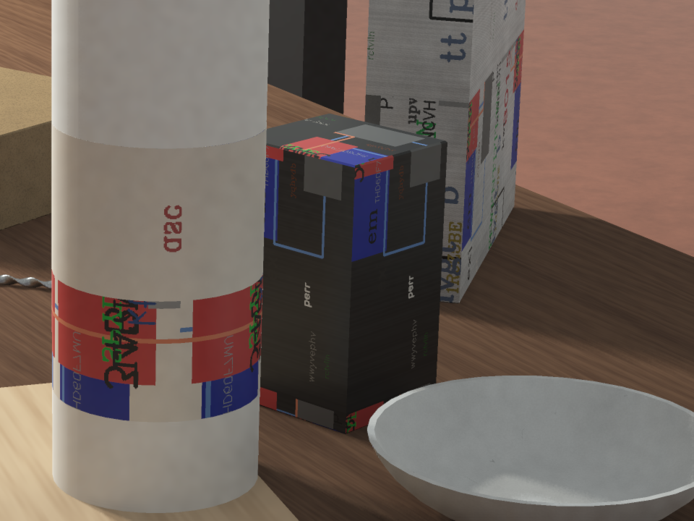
Q: Depth of the bowl at (x=538, y=449) from the viewer, in centimetres?
A: Depth: 108.2 cm.
Q: Can you tell how far the box at (x=349, y=268) is from the camera, in centimetres?
A: It's 109.0 cm away.
Q: Need the farther of point (x=420, y=82) and point (x=456, y=467) from the camera.
A: Probably point (x=420, y=82).
Q: Is the separation between point (x=606, y=356) and the camera under 300 cm?
A: yes
Q: I'm wondering how far the bowl at (x=538, y=449) is from the box at (x=349, y=268). Report lengths in centimetres.
A: About 11.5 cm.
Q: How far off is point (x=363, y=450) from point (x=420, y=82), in centimetres?
A: Close to 25.0 cm.
Q: How far back from the lens is point (x=363, y=450), in centimetres?
A: Point (x=363, y=450) sits about 109.6 cm away.
Q: Give an estimate of the distance between point (x=295, y=373) and point (x=558, y=488). Report lengths in centimetres.
A: It comes to 14.4 cm.
